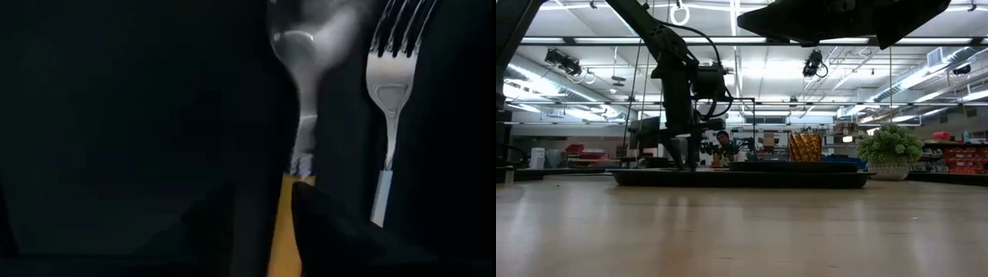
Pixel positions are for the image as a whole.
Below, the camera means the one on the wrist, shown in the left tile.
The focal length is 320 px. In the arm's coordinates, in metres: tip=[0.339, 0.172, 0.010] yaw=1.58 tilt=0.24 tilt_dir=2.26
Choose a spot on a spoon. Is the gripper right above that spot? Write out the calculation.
Spoon: at (308, 33)
Going straight down, the gripper lands at: (254, 179)
Offset right in the image ~ 0.015 m
Offset up in the image ~ 0.056 m
Image right, in the arm's axes = (cos(yaw), sin(yaw)) = (cos(1.58), sin(1.58)) = (-0.009, 1.000)
Image up, in the arm's axes = (-sin(yaw), cos(yaw)) = (-1.000, -0.009)
Move = offset right * image right + offset up * image up = 0.015 * (-0.009, 1.000) + 0.056 * (-1.000, -0.009) = (-0.056, 0.014) m
Goal = tip + move = (0.339, 0.172) + (-0.056, 0.014) = (0.283, 0.186) m
Distance to move = sqrt((-0.056)**2 + 0.014**2) = 0.058 m
Lined up (within 0.02 m)? 0.058 >= 0.02, so no
